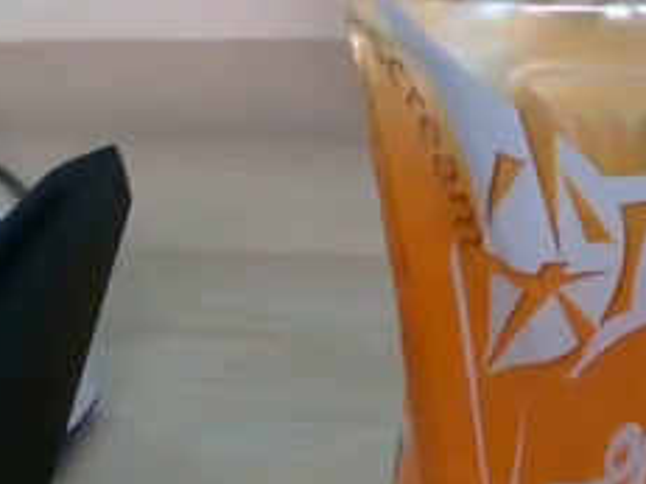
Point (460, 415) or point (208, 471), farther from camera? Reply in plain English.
Point (208, 471), by depth.
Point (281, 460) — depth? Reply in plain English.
It's roughly 25.8 cm from the lens.
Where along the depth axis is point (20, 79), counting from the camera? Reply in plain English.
Estimated at 52.4 cm.
